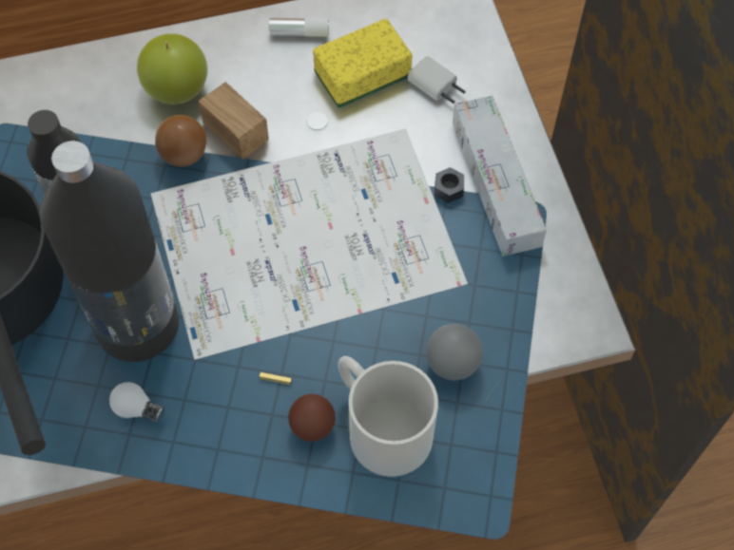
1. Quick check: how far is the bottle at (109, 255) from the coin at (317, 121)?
approximately 0.40 m
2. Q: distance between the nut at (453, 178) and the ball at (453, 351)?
approximately 0.24 m
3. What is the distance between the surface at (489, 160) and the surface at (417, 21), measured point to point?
approximately 0.24 m
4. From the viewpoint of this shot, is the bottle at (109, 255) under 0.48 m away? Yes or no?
no
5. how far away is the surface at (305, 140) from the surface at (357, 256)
approximately 0.16 m
